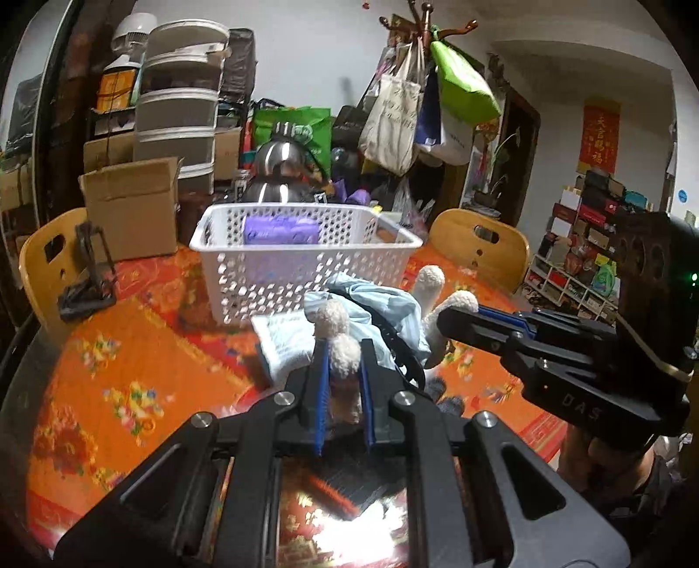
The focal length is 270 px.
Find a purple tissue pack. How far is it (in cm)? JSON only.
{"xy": [278, 229], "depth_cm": 39.4}
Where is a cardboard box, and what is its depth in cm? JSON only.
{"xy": [132, 200], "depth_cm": 39.2}
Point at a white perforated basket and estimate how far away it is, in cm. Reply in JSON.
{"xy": [248, 278], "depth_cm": 29.7}
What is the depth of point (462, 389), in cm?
29.0
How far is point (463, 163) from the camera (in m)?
1.00
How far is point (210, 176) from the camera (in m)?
0.63
